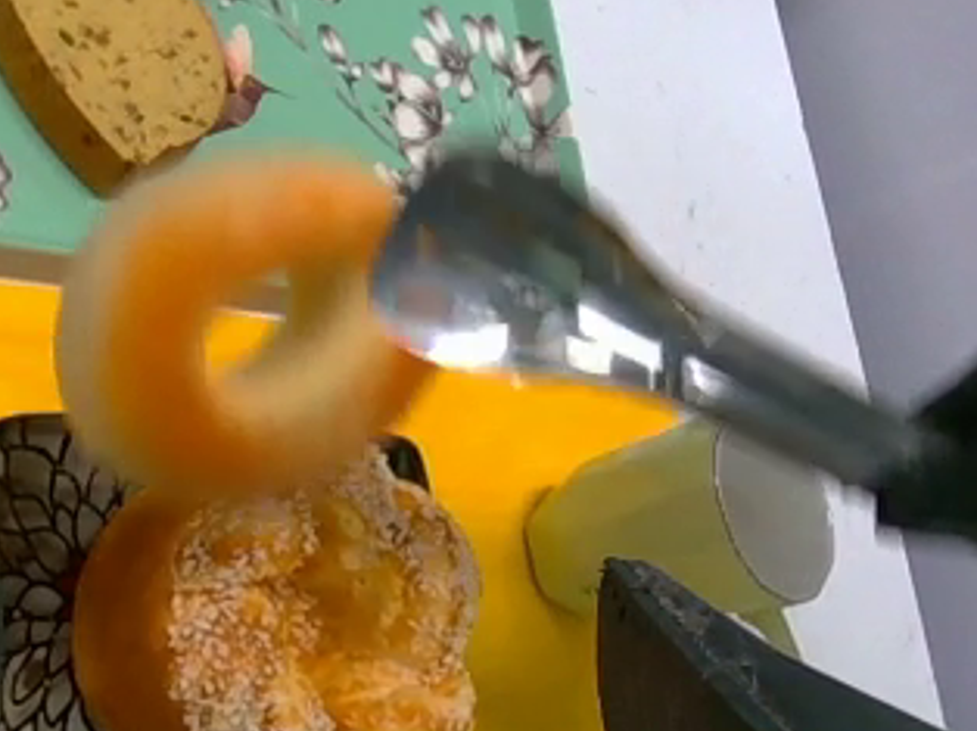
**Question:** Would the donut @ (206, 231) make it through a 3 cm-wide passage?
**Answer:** No

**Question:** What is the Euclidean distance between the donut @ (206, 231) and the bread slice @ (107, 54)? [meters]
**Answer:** 0.22

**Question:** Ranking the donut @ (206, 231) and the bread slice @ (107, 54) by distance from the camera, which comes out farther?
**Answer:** bread slice

